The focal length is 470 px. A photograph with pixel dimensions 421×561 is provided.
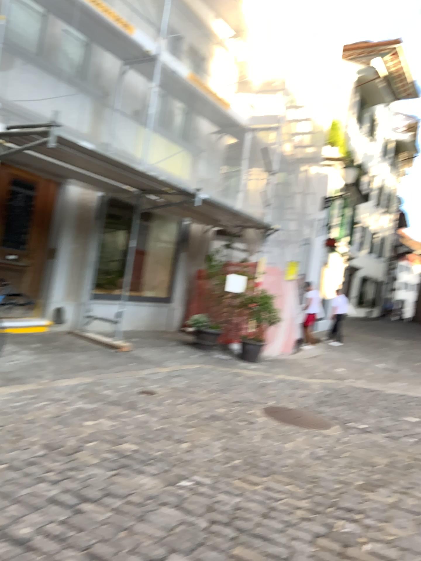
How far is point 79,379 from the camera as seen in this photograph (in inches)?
193

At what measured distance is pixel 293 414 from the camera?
15.4 feet

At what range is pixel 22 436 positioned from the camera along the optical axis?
3.29 m

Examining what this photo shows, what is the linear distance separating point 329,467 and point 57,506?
197 cm

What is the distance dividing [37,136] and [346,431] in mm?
4010

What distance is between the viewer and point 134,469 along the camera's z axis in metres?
2.99

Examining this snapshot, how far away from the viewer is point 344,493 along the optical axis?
3039 mm

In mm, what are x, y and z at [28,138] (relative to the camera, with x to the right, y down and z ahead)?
(-1702, -1281, 4395)

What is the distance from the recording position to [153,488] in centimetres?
277

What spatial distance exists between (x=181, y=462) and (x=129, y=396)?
4.88 ft

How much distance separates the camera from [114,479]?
2805 mm

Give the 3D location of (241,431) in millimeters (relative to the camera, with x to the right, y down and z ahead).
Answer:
(269, 1346, 4000)

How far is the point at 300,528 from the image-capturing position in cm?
255

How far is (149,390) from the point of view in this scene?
490 centimetres

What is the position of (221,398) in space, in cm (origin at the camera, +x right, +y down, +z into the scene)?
(12, 132, 496)
